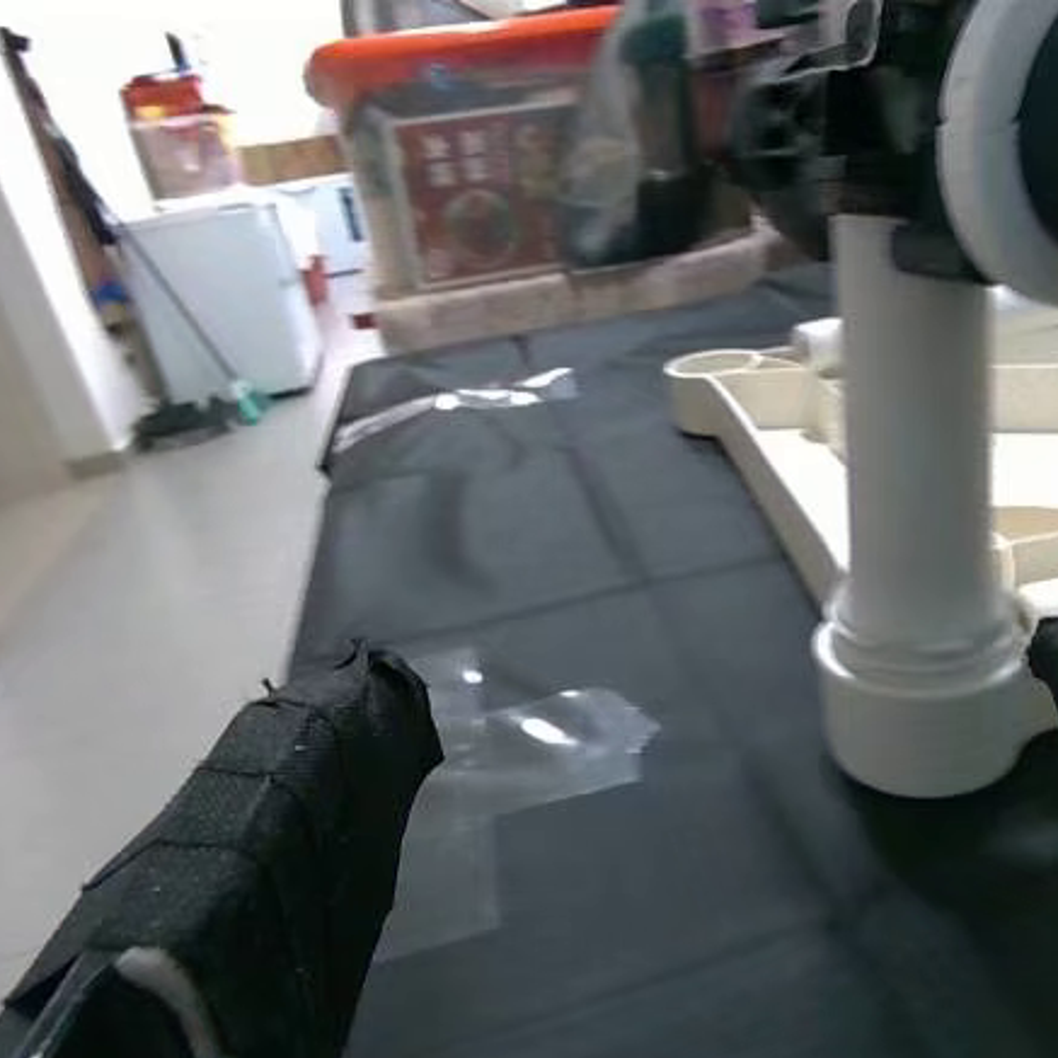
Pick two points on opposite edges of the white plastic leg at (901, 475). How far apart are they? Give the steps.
Real span ~ 14.9 cm
Endpoints: (866, 218), (945, 794)
Span in pixels = sqrt((945 - 866)**2 + (794 - 218)**2) = 581 px
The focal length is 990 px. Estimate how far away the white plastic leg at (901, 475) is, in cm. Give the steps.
Distance from the camera = focal length * real span / span in pixels = 990 * 14.9 / 581 = 25.4 cm
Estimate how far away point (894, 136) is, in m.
0.19
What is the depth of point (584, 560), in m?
0.44
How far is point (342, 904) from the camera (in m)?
0.08
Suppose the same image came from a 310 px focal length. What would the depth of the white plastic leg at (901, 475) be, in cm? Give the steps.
Distance from the camera = focal length * real span / span in pixels = 310 * 14.9 / 581 = 8.0 cm
